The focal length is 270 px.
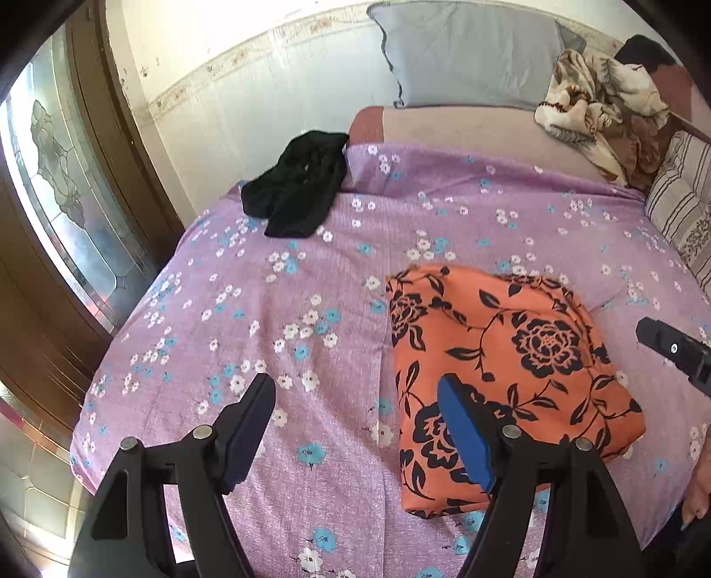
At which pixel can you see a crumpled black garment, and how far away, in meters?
(298, 196), 0.556 meters

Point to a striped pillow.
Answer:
(680, 205)

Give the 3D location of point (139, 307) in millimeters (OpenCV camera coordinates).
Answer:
(-519, 3, 512)

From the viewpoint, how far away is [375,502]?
193 mm

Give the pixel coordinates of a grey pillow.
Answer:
(471, 58)

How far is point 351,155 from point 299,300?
40.5cm

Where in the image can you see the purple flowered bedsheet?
[267, 311]

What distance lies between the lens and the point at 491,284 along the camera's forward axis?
284 mm

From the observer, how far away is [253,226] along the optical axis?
614mm

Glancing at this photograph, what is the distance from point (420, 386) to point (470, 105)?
71.6 centimetres

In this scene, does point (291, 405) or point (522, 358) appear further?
point (291, 405)

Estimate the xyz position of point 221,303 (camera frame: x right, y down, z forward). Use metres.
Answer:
(-0.235, -0.005, 0.443)

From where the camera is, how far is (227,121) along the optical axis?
75.3 centimetres

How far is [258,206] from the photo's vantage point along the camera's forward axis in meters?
0.570

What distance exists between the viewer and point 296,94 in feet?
2.225

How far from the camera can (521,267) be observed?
0.363m

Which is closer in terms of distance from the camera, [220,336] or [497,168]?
[220,336]

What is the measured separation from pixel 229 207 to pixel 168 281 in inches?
11.70

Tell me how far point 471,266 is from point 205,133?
1.046m

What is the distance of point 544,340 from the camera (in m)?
0.218

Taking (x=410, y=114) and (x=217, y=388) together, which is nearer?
(x=217, y=388)
